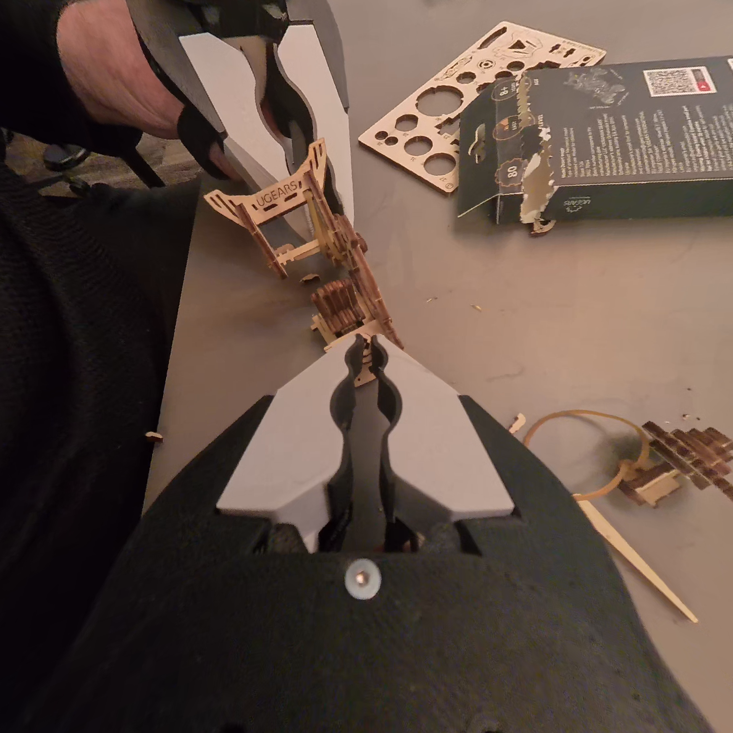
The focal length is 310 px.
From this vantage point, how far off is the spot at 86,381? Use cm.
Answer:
Approx. 14.4 centimeters
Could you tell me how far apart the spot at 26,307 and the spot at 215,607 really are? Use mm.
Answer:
Approx. 155 millimeters
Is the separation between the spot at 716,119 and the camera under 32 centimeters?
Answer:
Yes
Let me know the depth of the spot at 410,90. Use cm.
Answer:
Approx. 24.4 centimeters
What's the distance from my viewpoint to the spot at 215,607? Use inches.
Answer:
Approx. 1.8 inches
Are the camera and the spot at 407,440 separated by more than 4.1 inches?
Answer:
No
